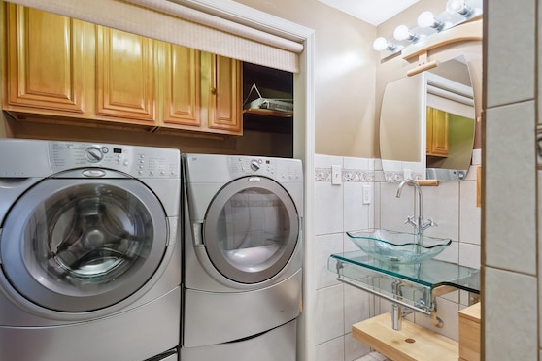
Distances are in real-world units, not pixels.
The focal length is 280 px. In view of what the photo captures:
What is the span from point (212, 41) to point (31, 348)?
1464mm

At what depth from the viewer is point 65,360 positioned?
3.30ft

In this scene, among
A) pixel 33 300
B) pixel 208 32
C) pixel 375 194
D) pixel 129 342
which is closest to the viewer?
pixel 33 300

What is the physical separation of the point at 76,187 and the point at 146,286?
48 centimetres

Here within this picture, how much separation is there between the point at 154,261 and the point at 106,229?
241mm

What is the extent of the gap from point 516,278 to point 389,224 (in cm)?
157

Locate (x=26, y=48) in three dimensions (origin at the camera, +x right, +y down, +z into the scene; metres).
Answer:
(-1.20, -0.65, 1.36)

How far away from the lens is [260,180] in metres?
1.44

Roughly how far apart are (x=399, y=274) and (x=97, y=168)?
135cm

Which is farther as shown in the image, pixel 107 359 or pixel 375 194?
pixel 375 194

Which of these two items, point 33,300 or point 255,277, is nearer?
point 33,300

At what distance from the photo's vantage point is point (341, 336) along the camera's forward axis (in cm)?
177

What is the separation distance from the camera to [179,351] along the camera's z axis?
50.3 inches

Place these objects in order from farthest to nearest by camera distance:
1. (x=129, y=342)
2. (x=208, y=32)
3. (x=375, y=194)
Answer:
1. (x=375, y=194)
2. (x=208, y=32)
3. (x=129, y=342)

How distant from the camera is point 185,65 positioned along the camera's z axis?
1.79 metres

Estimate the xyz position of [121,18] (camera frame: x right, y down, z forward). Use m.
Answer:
(-0.63, -0.68, 1.17)

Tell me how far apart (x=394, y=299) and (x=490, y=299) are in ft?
3.37

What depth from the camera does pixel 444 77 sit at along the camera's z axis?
5.29 feet

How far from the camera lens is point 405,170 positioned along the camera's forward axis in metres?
1.78

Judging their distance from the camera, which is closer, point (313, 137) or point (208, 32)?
point (208, 32)

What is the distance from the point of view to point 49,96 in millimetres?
1410

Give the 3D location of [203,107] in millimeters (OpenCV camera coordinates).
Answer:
(-447, -484, 1840)

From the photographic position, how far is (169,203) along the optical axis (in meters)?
1.22
